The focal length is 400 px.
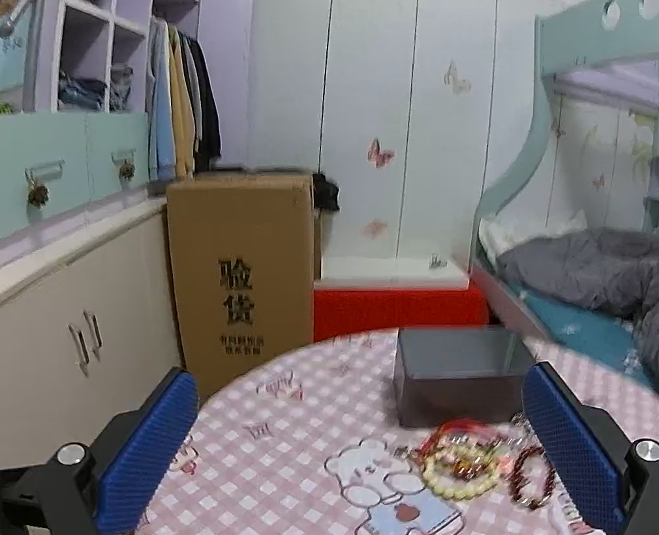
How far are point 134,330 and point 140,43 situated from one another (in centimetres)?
92.0

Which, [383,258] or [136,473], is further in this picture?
[383,258]

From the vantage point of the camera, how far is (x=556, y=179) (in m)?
1.80

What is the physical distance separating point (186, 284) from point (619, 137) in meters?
2.23

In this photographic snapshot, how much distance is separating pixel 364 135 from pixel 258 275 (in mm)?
905

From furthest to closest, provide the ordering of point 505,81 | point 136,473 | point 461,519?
point 505,81 → point 461,519 → point 136,473

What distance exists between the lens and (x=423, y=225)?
189.8 centimetres

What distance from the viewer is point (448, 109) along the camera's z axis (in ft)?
5.62

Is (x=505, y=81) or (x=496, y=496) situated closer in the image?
(x=496, y=496)

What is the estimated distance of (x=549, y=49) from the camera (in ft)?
4.85

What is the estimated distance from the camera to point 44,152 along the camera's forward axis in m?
0.70

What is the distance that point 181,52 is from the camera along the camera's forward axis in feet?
4.07

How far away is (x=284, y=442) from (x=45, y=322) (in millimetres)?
560

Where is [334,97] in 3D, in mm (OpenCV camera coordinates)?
(14, -764, 1703)

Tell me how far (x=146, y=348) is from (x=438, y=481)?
98.2 cm

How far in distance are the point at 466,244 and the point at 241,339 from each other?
1.21 m

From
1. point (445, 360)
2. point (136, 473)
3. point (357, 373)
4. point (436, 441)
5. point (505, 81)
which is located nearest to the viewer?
point (136, 473)

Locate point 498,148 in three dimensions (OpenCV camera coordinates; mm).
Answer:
(808, -577, 1767)

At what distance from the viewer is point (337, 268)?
1.78 m

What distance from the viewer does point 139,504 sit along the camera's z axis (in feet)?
0.24

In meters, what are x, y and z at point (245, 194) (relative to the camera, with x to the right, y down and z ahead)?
(-0.242, -0.208, 1.132)

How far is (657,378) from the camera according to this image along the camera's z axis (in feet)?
2.50

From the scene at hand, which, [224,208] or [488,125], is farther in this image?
[488,125]
